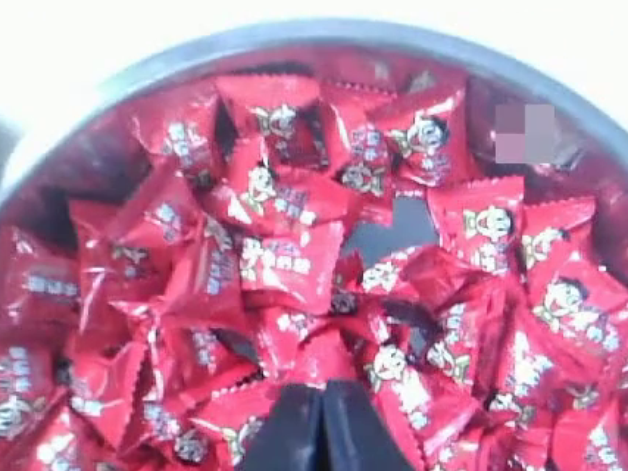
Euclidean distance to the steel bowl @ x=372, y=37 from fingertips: 0.126 meters
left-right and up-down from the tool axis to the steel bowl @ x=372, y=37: 0.015 meters to the right, 0.053 meters up
